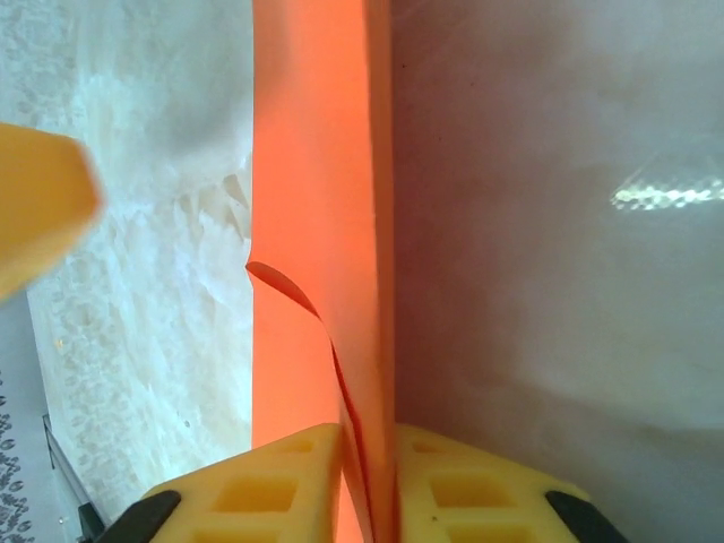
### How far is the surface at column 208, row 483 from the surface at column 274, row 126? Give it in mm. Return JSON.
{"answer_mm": 84}

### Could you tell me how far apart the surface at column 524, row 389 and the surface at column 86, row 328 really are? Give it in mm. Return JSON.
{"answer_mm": 322}

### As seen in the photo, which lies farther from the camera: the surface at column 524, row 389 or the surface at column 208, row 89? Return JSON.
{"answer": "surface at column 208, row 89"}

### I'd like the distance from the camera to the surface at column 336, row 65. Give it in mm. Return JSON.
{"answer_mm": 87}

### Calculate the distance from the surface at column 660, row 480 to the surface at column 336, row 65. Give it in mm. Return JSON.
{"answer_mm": 90}

